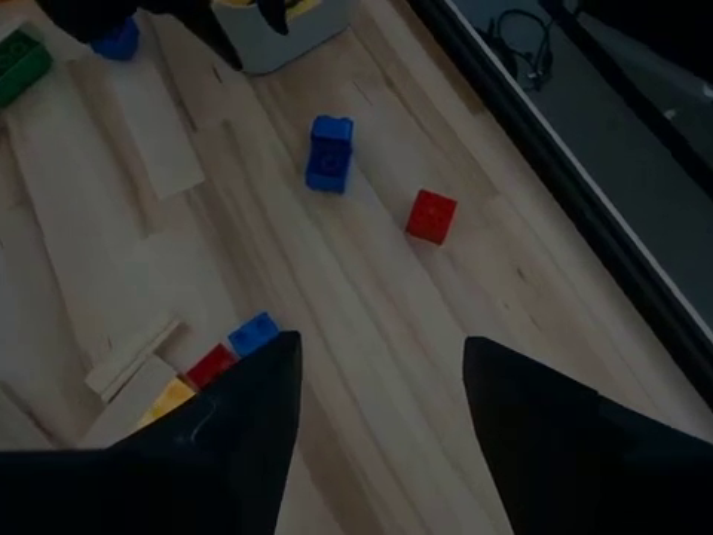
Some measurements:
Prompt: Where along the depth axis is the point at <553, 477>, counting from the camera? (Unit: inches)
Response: ~2.8in

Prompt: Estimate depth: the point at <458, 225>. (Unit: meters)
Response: ~0.395m

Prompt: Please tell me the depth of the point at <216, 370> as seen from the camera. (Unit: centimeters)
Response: ~32.2cm

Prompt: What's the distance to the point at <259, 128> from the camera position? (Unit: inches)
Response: ~16.5in

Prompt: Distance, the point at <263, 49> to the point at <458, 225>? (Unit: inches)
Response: ~8.8in

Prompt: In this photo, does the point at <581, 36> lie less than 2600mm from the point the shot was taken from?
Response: Yes

